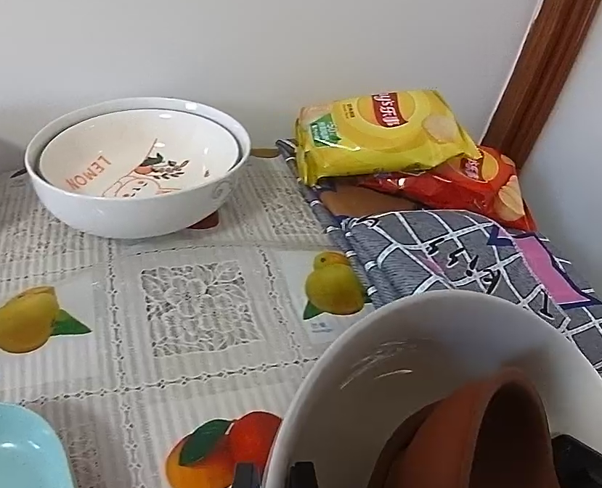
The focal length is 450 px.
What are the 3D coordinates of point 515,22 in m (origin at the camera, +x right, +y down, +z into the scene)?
(0.304, -0.341, 0.538)

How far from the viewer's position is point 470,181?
18.39 inches

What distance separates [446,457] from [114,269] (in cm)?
29.8

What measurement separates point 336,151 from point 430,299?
34.0 cm

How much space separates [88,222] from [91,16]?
23.1 centimetres

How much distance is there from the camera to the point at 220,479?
0.23 m

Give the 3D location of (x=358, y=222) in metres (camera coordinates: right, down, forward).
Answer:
(0.048, -0.019, 0.378)

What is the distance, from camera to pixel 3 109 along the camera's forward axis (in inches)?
15.06

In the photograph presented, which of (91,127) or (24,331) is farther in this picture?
(91,127)

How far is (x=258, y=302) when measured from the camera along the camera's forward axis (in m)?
0.34

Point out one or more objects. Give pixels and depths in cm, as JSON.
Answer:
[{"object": "white bowl", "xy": [396, 366], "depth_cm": 12.2}]

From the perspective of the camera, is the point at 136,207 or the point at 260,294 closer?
the point at 136,207

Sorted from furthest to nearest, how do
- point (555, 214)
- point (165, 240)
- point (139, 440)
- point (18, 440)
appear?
point (555, 214)
point (165, 240)
point (139, 440)
point (18, 440)

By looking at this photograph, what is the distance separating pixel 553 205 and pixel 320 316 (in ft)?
1.52

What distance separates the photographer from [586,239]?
54.9 centimetres

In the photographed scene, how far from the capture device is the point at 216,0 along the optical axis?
1.357ft

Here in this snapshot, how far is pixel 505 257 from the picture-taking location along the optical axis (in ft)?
1.32

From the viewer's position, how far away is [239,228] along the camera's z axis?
0.40 metres
